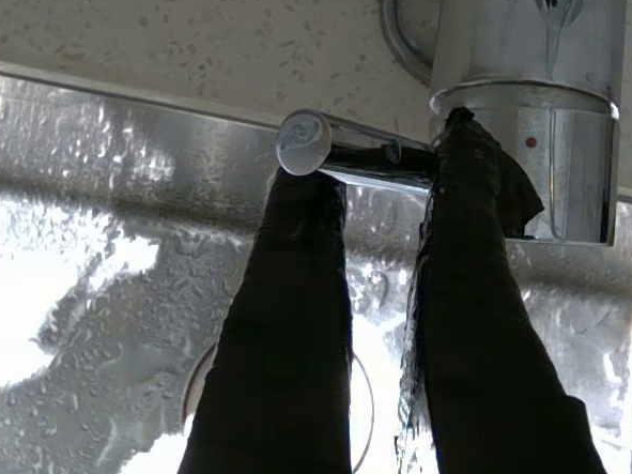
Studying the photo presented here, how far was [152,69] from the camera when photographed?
21.4 cm

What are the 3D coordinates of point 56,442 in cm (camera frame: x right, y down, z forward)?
(-14.5, 11.5, 39.4)

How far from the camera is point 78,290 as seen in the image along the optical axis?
39.7 cm

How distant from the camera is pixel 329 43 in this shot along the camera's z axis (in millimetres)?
221

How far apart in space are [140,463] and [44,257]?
0.423 ft

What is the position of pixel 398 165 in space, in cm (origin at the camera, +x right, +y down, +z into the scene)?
(1.5, -1.3, 12.7)

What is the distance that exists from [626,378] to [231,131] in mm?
337

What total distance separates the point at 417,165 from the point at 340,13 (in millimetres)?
110

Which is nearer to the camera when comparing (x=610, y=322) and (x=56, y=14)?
(x=56, y=14)

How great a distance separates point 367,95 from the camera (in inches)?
8.79

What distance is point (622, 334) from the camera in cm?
45.2

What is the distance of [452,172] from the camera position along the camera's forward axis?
4.69 inches

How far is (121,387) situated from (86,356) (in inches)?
1.05

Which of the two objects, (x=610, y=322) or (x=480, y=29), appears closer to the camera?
(x=480, y=29)

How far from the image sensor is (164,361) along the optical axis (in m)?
0.406

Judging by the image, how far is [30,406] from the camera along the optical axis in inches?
15.42

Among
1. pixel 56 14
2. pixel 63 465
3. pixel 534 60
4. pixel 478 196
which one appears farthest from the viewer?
pixel 63 465

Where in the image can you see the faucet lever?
(350, 151)
